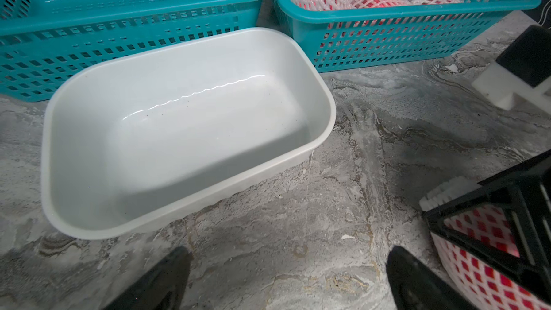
Q1. The netted apple at <497, 276>: lateral and vertical shift needed to align the TCP? Use a full sentence.
A1. Pointing the fingers straight at the netted apple at <497, 276> calls for a shift of 15.9 cm right and 6.9 cm down.

Q2. The empty white tub at <318, 91>: lateral and vertical shift needed to align the TCP? Use a full sentence.
A2. Pointing the fingers straight at the empty white tub at <318, 91> calls for a shift of 3.1 cm right and 3.5 cm up.

Q3. Is the netted apple at <497, 276> beyond where the jaws end up after a 9 cm advance along their pointing direction?
A3. No.

Q4. How far must the jaws travel forward to reach the level of the empty white tub at <318, 91>? Use a full sentence.
A4. Moving straight along its axis, the tool tip reaches the level of the empty white tub at <318, 91> after 16.1 cm.

